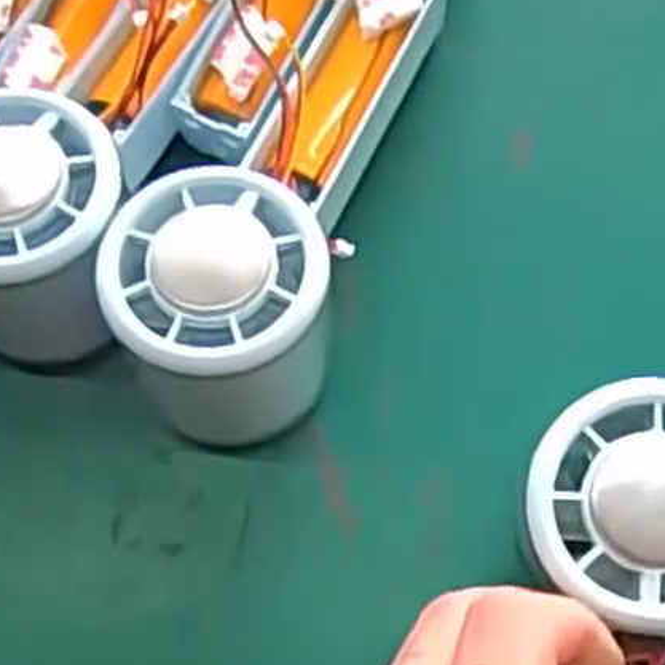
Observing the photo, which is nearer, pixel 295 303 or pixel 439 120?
pixel 295 303

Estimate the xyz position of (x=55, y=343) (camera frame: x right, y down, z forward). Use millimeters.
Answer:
(-79, 4, 344)

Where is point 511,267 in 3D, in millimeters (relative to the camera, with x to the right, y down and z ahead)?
(53, -19, 360)

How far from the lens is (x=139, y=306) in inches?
11.75

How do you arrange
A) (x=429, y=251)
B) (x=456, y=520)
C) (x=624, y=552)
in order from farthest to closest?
(x=429, y=251) → (x=456, y=520) → (x=624, y=552)

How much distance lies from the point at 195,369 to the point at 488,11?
17.1cm

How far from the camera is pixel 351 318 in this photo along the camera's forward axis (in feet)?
1.168

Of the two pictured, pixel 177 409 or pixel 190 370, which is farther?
pixel 177 409

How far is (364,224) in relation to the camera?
0.367 m

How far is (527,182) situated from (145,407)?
13.4 cm

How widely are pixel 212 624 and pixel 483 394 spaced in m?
0.101

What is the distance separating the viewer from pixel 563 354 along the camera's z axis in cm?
34.7

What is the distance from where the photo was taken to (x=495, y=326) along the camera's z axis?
352mm

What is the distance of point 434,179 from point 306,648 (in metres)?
0.147

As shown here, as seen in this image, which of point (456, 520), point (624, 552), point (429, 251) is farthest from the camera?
point (429, 251)

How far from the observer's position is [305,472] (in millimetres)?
343

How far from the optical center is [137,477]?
0.345 metres

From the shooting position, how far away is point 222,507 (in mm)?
340

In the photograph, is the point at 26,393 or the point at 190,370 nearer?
the point at 190,370

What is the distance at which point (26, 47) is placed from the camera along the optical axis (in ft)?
1.181

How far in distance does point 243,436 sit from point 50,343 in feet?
0.199

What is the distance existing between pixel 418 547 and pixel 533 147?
0.132 m

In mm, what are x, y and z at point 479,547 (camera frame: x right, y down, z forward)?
(40, 59, 325)
